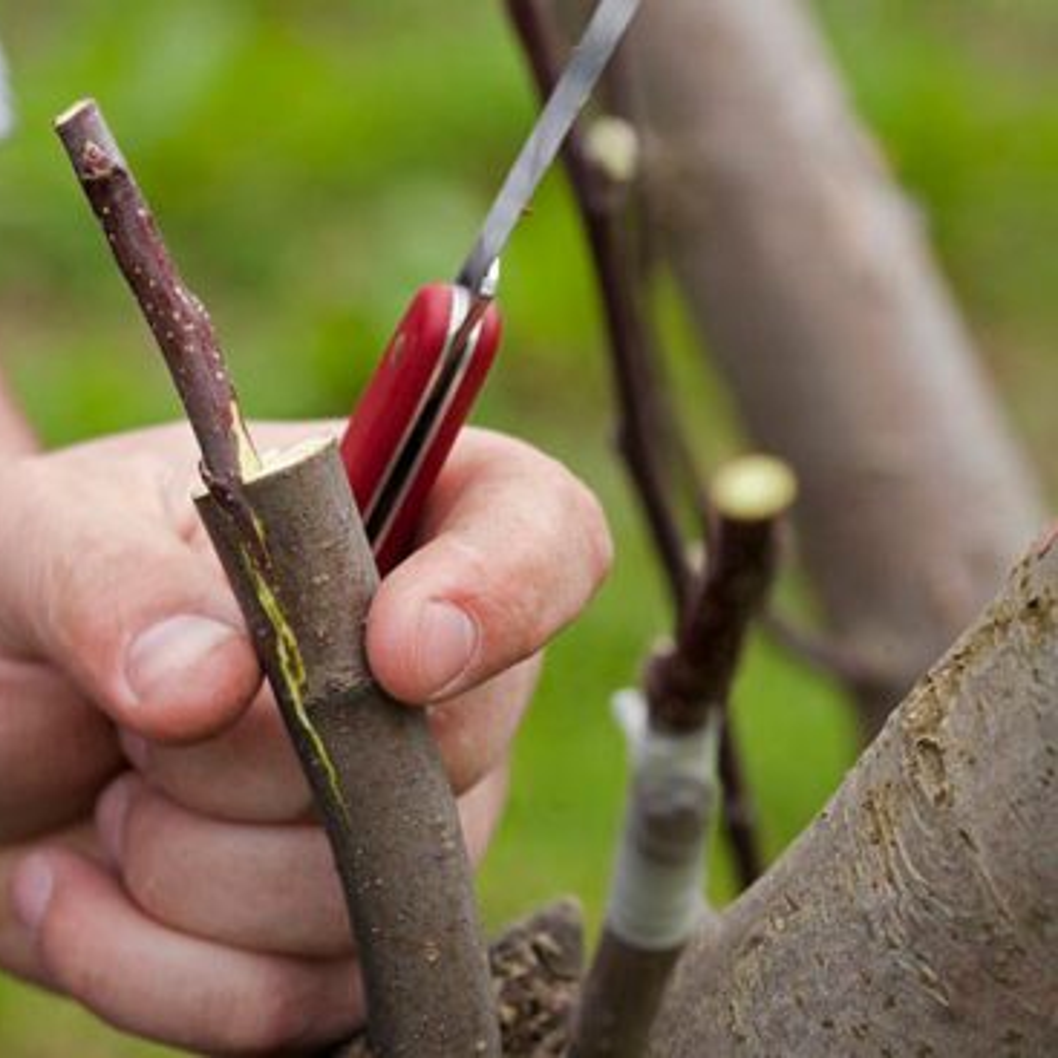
the red knife handle at [416, 413] est. width ... 1.7 cm
the tape on branch at [661, 831] width across ... 1.4 cm
the tape on branch at [661, 831] span ... 4.1 cm
the thin twig at [159, 292] distance from the tape on branch at [661, 831] ... 14.8 cm
